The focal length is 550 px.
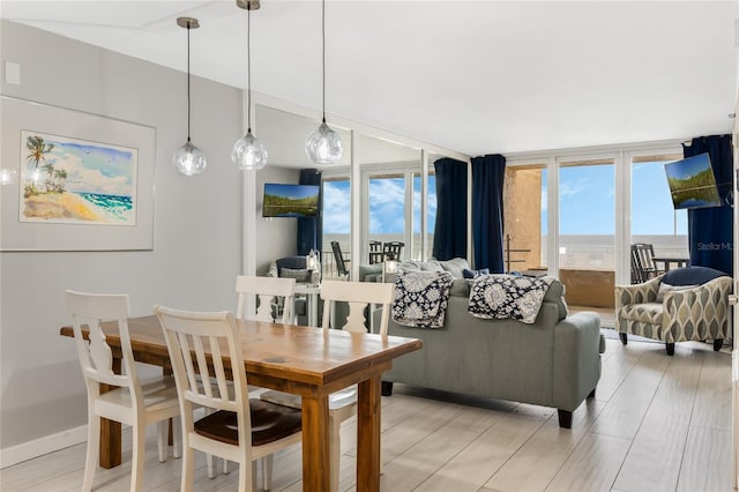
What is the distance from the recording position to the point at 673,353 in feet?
18.0

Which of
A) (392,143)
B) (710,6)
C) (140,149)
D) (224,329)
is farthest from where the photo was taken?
(392,143)

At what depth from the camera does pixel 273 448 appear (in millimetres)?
2115

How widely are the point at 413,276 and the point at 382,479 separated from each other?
159cm

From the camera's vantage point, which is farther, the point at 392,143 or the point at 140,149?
the point at 392,143

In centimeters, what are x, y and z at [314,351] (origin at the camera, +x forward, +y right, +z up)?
(226, -23, -43)

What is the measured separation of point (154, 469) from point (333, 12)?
256 centimetres

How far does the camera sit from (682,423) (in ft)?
11.5

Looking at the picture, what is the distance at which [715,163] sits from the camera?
247 inches

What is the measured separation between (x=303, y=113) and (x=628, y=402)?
136 inches

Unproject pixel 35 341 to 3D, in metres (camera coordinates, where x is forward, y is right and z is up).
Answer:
(3.06, -1.86, -0.53)

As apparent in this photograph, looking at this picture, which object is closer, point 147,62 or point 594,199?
point 147,62

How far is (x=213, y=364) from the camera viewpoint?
221 centimetres

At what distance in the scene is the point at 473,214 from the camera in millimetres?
7969

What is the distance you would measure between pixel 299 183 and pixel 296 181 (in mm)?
46

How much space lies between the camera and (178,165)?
3.18 meters

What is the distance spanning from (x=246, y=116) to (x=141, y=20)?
1399 millimetres

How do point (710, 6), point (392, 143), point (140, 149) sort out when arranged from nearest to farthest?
point (710, 6) < point (140, 149) < point (392, 143)

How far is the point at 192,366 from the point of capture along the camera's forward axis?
7.02ft

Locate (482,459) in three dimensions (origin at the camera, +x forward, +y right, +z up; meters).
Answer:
(2.95, 0.60, -1.14)

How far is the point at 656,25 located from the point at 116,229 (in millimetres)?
3397

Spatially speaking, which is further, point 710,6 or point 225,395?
point 710,6

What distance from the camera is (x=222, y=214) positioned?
4.16 metres
